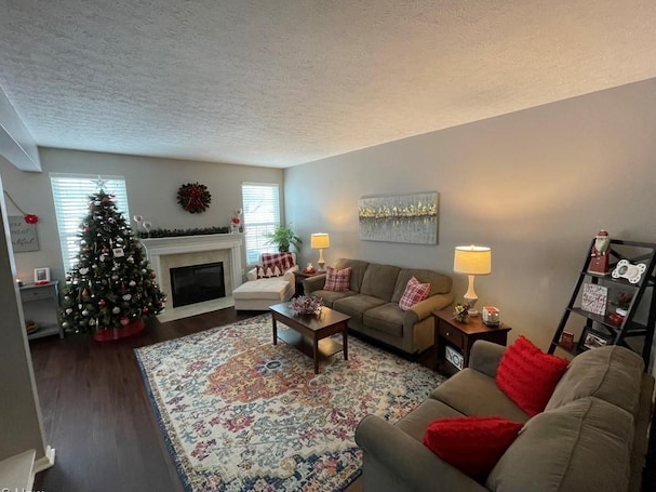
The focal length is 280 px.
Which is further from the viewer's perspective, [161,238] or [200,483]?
[161,238]

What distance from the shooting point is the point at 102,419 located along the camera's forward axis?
7.11 feet

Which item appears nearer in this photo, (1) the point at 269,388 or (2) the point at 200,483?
(2) the point at 200,483

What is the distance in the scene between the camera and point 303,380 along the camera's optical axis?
263 centimetres

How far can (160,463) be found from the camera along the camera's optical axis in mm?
1776

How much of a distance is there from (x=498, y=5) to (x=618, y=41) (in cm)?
90

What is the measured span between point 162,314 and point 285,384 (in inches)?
115

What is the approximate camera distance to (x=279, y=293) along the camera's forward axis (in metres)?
4.39

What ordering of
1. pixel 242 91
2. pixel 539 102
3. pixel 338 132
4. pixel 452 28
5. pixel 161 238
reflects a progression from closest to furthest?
pixel 452 28, pixel 242 91, pixel 539 102, pixel 338 132, pixel 161 238

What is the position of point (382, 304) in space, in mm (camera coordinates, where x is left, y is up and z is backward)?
(-681, -745, -3535)

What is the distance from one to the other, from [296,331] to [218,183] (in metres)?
3.27

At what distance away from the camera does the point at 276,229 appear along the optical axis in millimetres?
5747

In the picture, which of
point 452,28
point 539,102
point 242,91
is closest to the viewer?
point 452,28

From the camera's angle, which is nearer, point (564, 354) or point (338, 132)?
point (564, 354)

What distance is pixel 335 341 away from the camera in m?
3.24

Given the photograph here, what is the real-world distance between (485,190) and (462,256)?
89cm

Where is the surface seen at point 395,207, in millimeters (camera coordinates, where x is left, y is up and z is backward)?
(-918, 534, -3861)

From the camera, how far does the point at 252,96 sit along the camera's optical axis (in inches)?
87.1

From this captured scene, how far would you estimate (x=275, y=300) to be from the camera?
14.4 ft

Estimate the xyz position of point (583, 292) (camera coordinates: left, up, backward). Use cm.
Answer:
(-215, -39, -238)

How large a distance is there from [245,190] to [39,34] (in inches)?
161

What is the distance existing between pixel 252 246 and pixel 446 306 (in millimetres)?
3869

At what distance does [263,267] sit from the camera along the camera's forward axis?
514 centimetres
